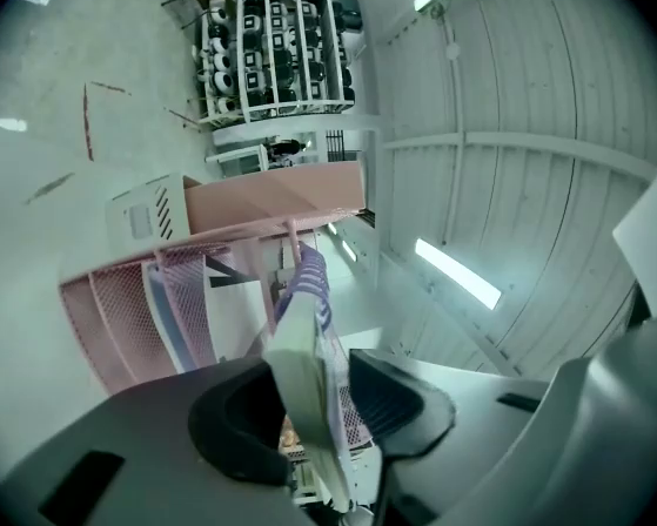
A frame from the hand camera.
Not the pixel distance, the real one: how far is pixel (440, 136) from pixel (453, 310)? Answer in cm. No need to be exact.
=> Approximately 214 cm.
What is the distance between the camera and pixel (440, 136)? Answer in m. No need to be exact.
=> 1.56 m, roughly.
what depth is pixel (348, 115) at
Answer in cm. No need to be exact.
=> 234 cm from the camera.
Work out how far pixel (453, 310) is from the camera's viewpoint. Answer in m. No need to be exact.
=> Somewhere near 2.07 m.
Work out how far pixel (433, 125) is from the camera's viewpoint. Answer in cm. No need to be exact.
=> The depth is 175 cm.
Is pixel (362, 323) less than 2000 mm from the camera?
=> no
